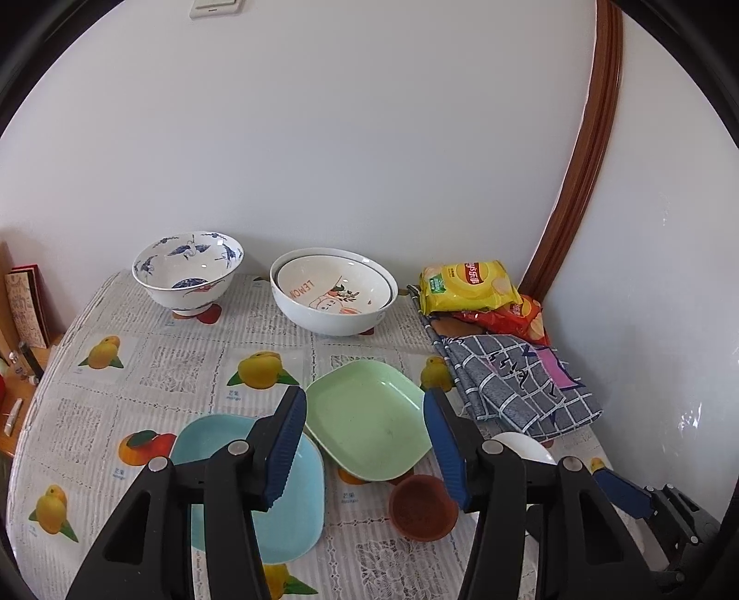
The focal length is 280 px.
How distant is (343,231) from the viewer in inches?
20.16

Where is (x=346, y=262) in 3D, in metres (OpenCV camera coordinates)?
(-0.033, -0.107, 0.506)

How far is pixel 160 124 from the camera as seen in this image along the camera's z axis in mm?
300

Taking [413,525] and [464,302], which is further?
[464,302]

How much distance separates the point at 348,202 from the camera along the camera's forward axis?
0.48 meters

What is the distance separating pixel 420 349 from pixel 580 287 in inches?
18.05

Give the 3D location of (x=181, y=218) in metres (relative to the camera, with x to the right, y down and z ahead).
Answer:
(-0.335, -0.188, 0.415)

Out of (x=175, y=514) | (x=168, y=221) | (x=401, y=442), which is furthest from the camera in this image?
(x=168, y=221)

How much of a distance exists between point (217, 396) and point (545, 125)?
0.79m

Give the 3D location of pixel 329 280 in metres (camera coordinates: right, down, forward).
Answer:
(-0.064, -0.074, 0.504)

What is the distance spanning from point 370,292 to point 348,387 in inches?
7.49

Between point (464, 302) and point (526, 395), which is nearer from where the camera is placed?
point (526, 395)

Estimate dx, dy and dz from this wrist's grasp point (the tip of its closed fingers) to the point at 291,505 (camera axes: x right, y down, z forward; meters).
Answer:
(-0.068, 0.135, 0.086)

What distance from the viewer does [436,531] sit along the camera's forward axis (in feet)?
0.68

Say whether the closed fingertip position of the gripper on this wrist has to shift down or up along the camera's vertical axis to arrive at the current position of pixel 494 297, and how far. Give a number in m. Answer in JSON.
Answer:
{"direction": "up", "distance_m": 0.077}

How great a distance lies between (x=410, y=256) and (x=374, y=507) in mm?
471

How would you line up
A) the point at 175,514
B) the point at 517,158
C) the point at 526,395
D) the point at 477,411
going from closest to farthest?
the point at 175,514
the point at 477,411
the point at 526,395
the point at 517,158

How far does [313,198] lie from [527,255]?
54.0 centimetres

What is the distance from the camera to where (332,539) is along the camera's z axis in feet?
0.67

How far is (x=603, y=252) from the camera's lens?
18.34 inches

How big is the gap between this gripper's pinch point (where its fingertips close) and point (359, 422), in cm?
20.6

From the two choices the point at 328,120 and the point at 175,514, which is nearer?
the point at 175,514

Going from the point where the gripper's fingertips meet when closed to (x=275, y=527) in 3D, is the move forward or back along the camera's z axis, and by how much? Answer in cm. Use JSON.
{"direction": "forward", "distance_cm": 6.5}

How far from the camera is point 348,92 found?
1.164ft

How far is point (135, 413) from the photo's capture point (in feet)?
0.78

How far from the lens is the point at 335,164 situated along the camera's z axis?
1.422 feet

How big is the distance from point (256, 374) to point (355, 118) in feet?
1.40
